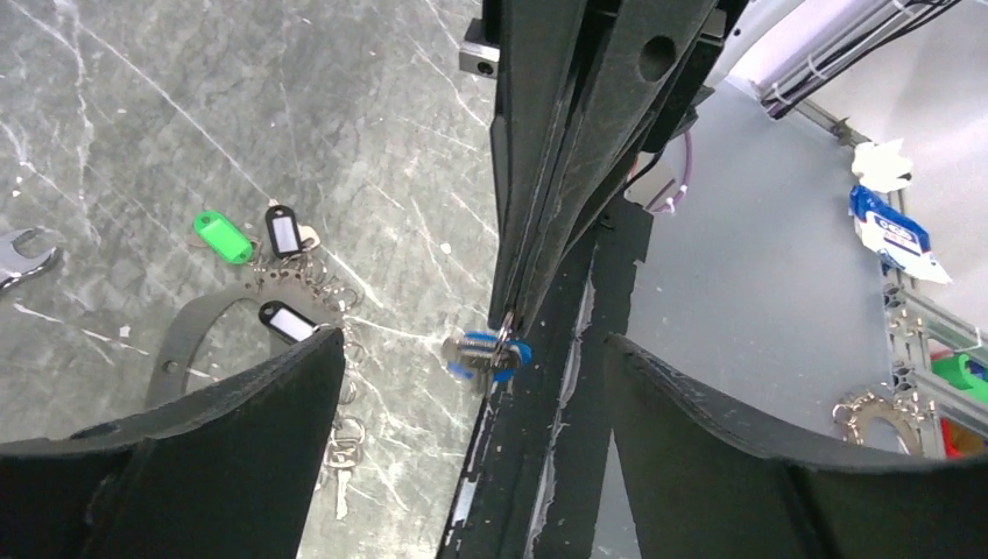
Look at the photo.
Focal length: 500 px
Prompt: How far does the hand need to go straight ahead to be even with the spanner?
Response: Around 12.6 cm to go.

Prompt: How far does the hand need to go straight ahead to be even with the green tag?
Response: Around 18.3 cm to go.

Prompt: Where's the green tag relative to the claw, left or right?
Response: Left, as far as I can tell.

Prompt: Is the spanner left or right of the robot hand?
Response: Left, that's it.

